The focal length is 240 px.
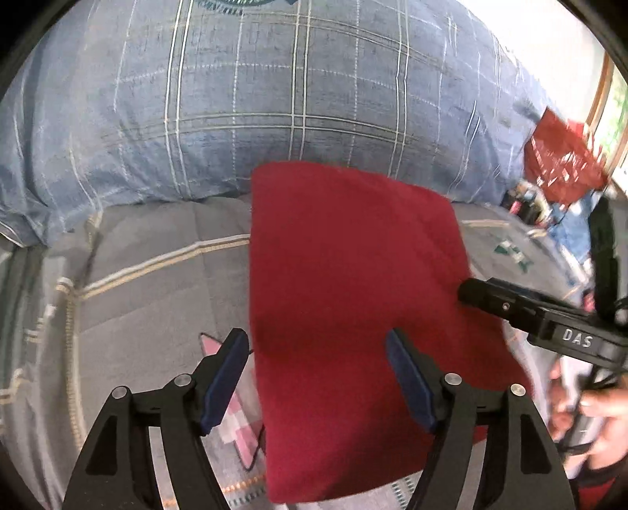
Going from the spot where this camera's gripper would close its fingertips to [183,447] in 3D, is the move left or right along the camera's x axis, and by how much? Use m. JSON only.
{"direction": "left", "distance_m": 0.033}

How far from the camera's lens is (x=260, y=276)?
0.492ft

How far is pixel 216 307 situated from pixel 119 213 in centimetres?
20.5

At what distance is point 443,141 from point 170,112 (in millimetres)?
408

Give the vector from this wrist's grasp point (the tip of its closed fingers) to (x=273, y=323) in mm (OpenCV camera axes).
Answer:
(-23, -2, 4)

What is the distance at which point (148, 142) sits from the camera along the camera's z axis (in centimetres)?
22.0

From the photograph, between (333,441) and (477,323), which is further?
(477,323)

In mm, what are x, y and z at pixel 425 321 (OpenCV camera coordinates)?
(74, 38, 149)

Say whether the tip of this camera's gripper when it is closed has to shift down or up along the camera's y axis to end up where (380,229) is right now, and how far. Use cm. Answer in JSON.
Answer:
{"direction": "up", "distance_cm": 6.2}

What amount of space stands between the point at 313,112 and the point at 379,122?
9.8 centimetres

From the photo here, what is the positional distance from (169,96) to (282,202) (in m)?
0.215

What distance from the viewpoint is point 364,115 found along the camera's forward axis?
286 mm

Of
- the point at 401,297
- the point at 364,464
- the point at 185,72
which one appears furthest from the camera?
the point at 185,72

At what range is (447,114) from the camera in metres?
0.311

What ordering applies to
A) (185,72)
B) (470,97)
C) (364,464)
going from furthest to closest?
1. (470,97)
2. (185,72)
3. (364,464)

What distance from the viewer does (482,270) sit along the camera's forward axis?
24.2 centimetres

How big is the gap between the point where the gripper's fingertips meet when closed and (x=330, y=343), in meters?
0.014

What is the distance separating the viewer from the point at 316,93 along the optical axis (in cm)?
25.7

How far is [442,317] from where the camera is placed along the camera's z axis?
0.155 m

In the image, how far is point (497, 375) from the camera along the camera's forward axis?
13.0 cm

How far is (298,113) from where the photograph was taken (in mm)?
264

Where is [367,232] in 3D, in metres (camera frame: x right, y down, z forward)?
(0.040, -0.024, 0.180)

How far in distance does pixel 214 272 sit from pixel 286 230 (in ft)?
0.260

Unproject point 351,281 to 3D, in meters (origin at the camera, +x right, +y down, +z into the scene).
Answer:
(0.024, 0.011, 0.155)

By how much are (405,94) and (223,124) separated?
0.261m

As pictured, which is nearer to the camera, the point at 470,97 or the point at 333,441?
the point at 333,441

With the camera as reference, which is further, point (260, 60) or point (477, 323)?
point (260, 60)
